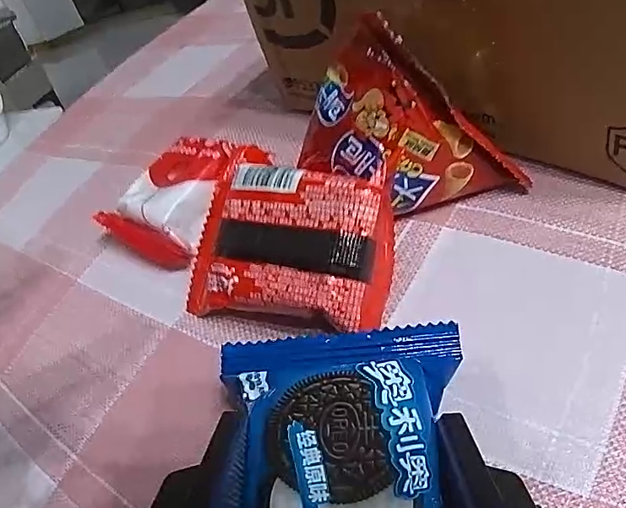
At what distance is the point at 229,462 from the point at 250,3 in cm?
21.0

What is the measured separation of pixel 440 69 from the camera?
0.189m

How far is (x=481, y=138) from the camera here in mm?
171

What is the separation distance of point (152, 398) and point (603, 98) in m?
0.185

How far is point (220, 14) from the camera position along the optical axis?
1.515 feet

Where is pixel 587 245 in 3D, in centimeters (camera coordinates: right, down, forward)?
(9.3, -0.4, 15.9)

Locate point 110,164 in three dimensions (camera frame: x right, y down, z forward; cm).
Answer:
(-12.4, -5.6, 29.9)

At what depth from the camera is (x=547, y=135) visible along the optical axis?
17.9 cm

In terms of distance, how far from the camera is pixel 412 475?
0.314 ft

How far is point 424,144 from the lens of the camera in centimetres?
16.9

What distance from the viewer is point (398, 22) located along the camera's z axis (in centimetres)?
18.5

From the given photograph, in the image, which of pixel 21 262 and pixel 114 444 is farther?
pixel 21 262

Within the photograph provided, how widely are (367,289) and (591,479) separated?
82 mm

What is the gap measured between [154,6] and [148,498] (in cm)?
271.7

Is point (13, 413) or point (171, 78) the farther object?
point (171, 78)

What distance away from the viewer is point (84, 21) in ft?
8.611

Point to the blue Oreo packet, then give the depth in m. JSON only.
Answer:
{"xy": [341, 462], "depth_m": 0.100}

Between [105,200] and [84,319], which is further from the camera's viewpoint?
[105,200]
